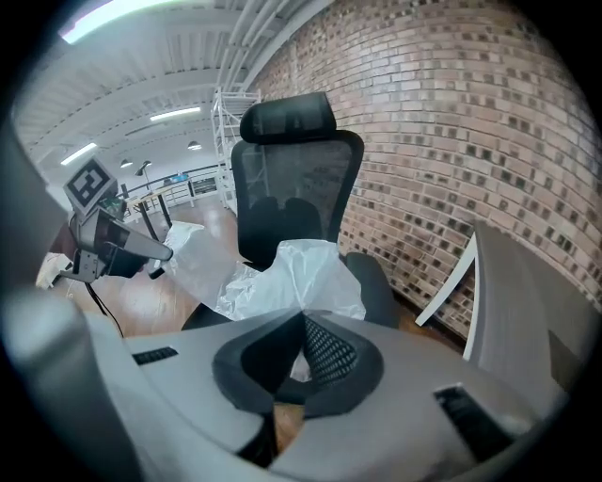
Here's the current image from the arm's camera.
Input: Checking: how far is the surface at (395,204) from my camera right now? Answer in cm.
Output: 74.0 centimeters
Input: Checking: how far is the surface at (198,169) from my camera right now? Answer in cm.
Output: 330.7 centimeters
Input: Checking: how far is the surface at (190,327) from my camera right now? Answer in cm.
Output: 35.3 centimeters
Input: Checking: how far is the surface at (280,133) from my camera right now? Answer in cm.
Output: 42.0 centimeters
